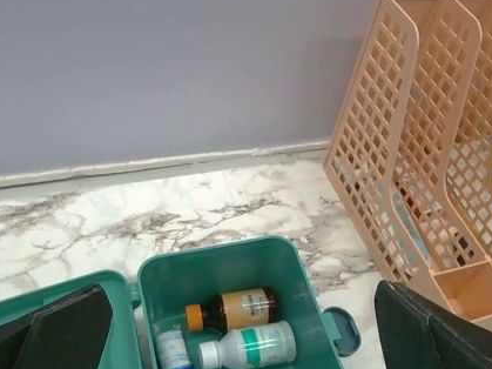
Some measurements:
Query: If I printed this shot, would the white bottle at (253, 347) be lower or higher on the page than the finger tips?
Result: Lower
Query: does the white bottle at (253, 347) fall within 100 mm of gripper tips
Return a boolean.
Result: False
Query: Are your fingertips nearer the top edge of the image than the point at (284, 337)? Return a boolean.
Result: True
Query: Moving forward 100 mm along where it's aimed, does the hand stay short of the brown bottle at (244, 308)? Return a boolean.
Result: True
